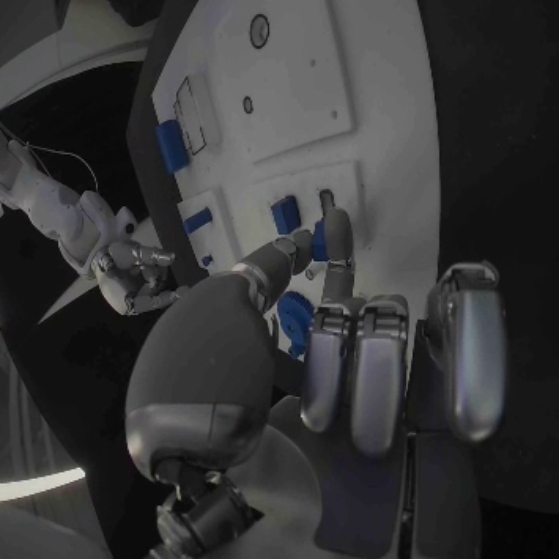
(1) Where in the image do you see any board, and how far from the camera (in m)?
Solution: 309,73, 0.110 m
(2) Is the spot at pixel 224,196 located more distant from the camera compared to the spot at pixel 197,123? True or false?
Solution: True
